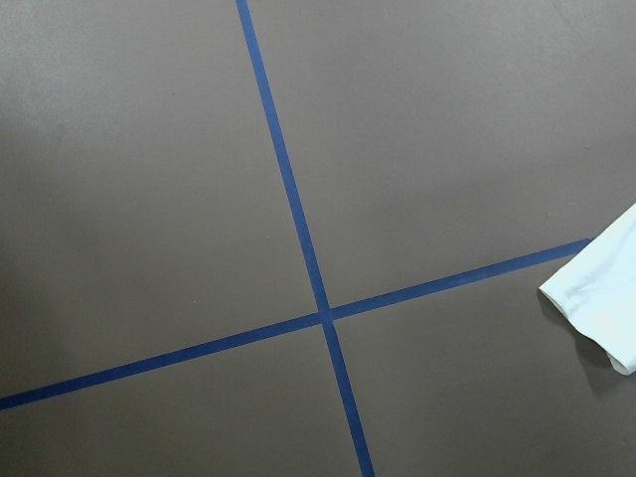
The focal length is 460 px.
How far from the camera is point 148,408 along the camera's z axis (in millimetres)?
389

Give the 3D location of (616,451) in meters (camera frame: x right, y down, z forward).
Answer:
(0.239, 0.169, 0.368)

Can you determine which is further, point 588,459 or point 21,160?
point 21,160

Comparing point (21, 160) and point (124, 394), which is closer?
point (124, 394)

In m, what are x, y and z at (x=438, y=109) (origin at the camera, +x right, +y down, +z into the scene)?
(0.107, -0.117, 0.412)

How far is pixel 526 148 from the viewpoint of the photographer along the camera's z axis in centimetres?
40.4

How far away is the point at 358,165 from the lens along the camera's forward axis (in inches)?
16.08

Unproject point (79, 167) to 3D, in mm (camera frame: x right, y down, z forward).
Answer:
(-217, -67, 419)

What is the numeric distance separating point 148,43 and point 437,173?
0.293m

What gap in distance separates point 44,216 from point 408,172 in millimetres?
328

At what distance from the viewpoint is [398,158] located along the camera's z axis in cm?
40.8

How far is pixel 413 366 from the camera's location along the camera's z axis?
15.12 inches

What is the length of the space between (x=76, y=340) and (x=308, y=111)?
286 millimetres

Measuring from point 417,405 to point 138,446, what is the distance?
0.769 ft

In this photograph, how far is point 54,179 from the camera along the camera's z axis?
1.375ft

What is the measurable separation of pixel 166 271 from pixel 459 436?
0.924ft

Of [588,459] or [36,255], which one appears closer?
[588,459]

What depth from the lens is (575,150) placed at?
0.401 metres

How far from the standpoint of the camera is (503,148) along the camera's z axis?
1.327ft

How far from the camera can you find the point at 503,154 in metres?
0.404

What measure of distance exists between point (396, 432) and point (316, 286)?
0.136 meters
